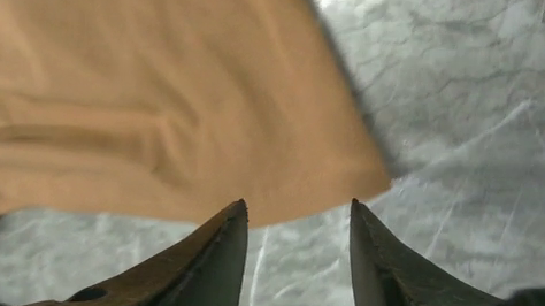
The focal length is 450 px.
- required lateral move for the cloth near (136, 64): left
- distance camera to the cloth (inches): 8.8
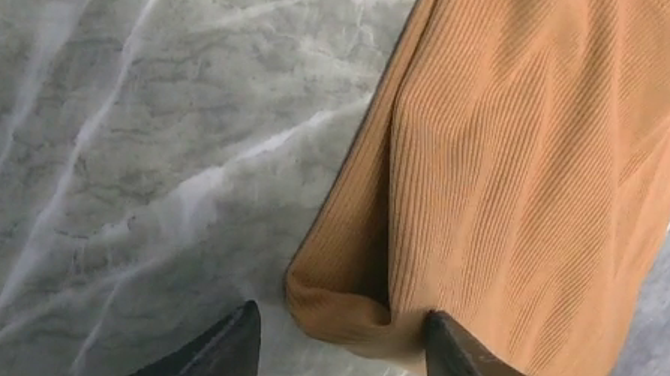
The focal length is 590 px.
- required lateral move for the ribbed cloth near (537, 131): right
- distance camera to the ribbed cloth (inches): 6.8
